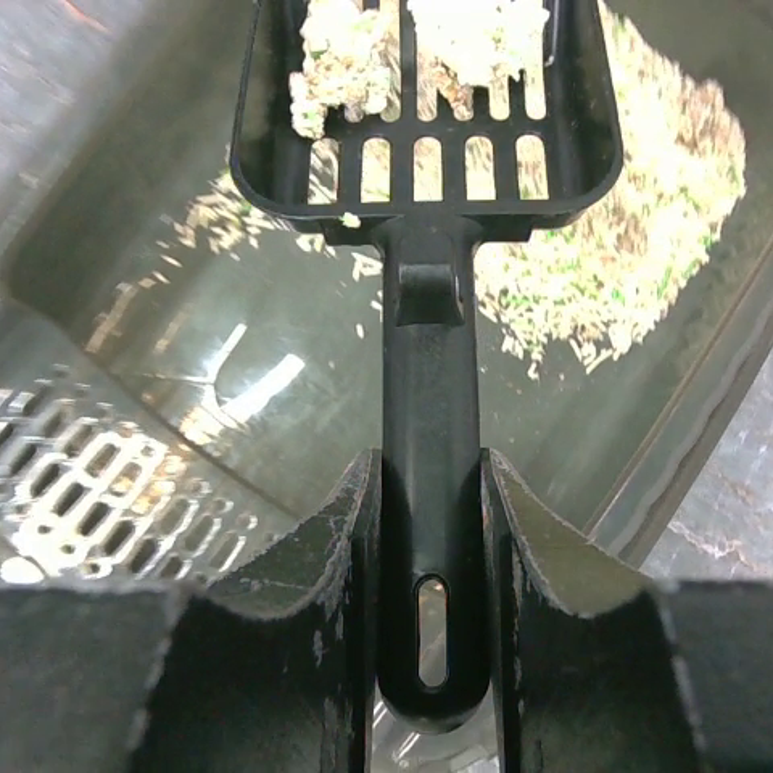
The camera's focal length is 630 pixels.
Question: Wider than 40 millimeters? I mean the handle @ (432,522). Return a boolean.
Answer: False

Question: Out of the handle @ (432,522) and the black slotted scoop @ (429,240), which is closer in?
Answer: I'd say the handle.

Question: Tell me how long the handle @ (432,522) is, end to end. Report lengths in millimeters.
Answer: Maybe 112 millimeters.

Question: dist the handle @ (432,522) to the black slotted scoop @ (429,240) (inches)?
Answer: I'd say 2.6 inches.

